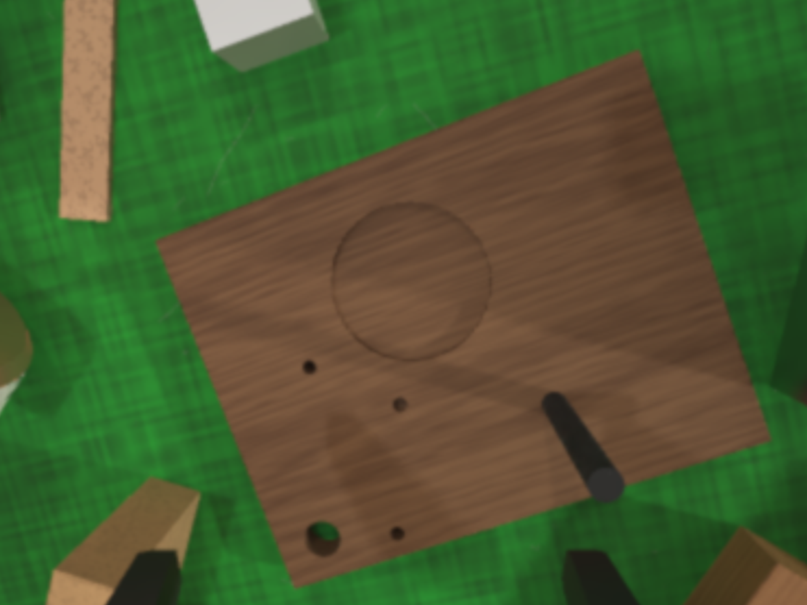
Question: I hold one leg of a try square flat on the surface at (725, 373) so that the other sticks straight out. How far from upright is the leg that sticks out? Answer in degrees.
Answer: 0 degrees

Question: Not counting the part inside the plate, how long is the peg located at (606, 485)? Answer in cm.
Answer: 7 centimeters

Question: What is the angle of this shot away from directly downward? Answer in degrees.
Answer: 8 degrees

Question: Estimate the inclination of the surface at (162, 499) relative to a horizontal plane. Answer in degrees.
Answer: 90 degrees

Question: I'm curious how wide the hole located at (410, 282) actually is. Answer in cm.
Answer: 5 centimeters

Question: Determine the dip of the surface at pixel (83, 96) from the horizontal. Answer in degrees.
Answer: 0 degrees

